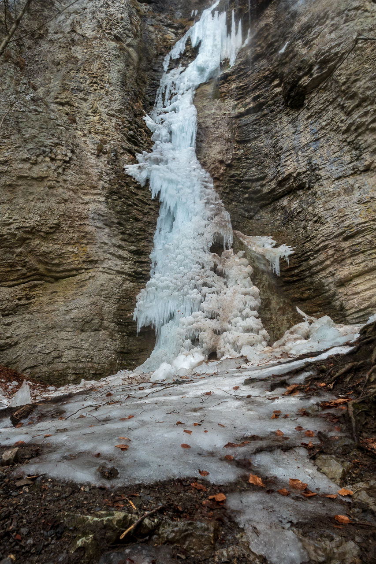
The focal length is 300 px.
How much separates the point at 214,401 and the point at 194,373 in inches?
95.3

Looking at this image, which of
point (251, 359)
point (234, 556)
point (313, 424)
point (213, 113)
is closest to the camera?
point (234, 556)

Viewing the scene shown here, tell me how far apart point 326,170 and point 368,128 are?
4.26 feet

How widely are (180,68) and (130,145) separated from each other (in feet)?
20.4

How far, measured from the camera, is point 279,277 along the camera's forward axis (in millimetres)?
8602

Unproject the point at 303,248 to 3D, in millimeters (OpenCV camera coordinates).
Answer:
(3257, -951, 8352)

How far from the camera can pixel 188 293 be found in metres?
7.95

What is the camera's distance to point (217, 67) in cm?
1257

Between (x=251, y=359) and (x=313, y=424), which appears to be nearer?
(x=313, y=424)

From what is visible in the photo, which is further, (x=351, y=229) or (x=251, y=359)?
(x=351, y=229)

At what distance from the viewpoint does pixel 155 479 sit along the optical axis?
1.86 metres

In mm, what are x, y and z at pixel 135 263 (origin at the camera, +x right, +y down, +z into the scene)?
(-1531, -552, 8719)

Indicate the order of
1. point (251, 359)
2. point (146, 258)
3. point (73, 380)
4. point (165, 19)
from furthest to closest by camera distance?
1. point (165, 19)
2. point (146, 258)
3. point (73, 380)
4. point (251, 359)

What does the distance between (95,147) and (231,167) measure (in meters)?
4.69

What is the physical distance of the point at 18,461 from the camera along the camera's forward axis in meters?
2.07

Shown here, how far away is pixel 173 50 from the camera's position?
13.9 m

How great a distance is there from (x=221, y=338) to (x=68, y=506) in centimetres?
566

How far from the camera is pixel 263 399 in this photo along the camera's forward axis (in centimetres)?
330

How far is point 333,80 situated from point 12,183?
9124mm

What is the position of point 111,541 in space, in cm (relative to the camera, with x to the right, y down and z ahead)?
(-36, 122, 140)

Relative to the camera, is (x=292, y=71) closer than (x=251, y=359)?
No

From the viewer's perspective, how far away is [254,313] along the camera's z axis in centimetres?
730

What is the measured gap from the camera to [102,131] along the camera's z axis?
31.6ft
